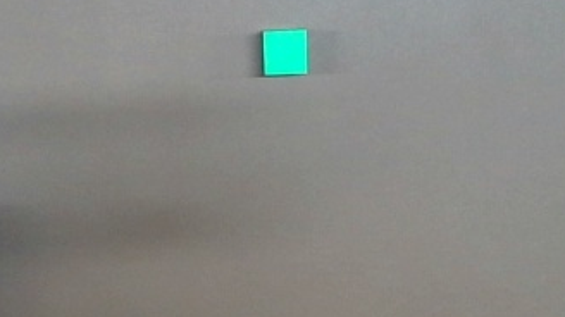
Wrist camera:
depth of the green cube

0.548 m

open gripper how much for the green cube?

0.037 m

